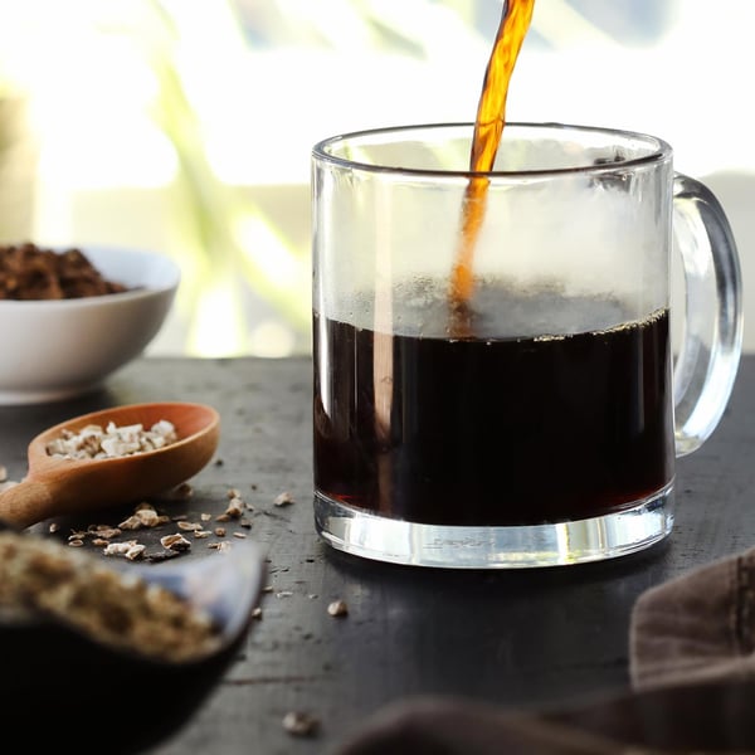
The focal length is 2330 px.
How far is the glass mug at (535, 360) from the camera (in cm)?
49.2
